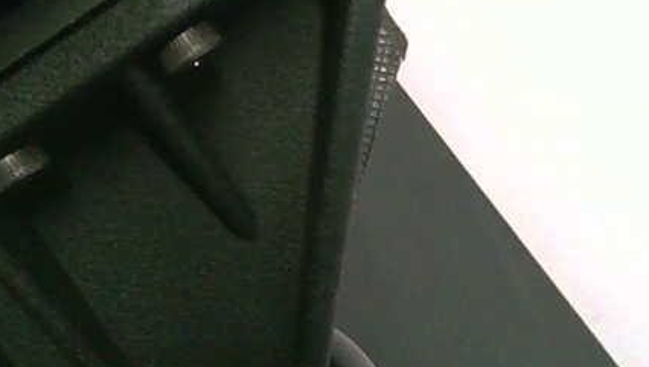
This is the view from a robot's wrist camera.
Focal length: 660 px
I'm trying to tell which is farther from the camera, point [590, 255] or point [29, 227].
point [590, 255]

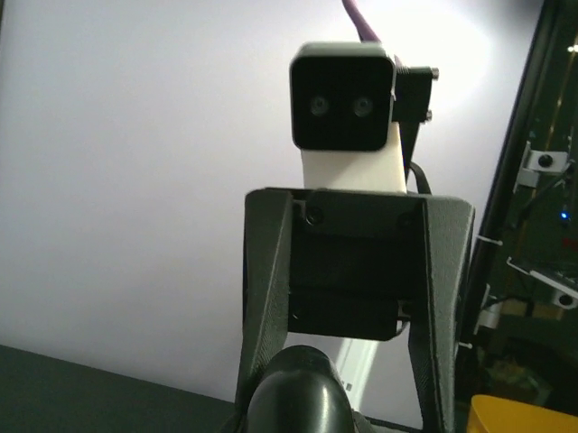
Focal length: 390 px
I'm trying to tell which is farther from the camera, point [446, 198] or point [256, 36].
point [256, 36]

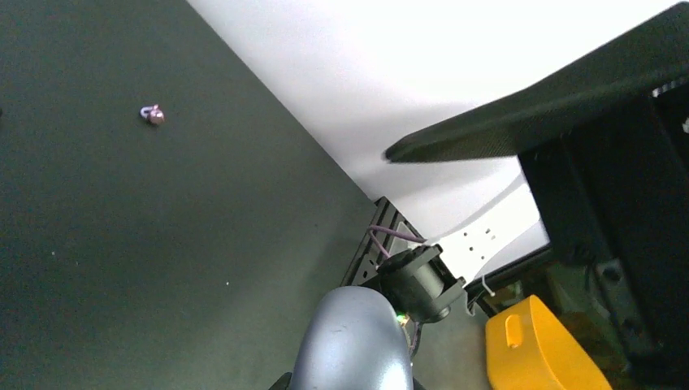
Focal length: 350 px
I'm trying to tell which is farther from the camera, point [160, 45] or point [75, 84].
point [160, 45]

